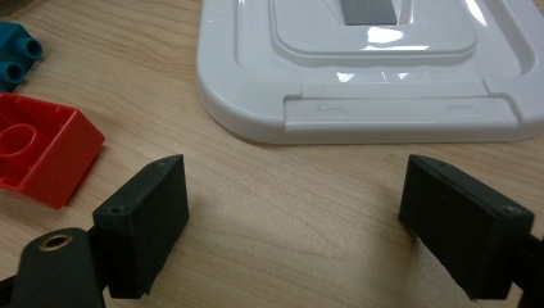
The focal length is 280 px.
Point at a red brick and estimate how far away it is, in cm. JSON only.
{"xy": [44, 157], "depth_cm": 8.6}
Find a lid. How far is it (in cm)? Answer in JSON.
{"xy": [366, 77], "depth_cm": 12.7}
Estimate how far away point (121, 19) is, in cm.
15.5
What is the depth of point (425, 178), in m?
0.08
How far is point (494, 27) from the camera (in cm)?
14.0
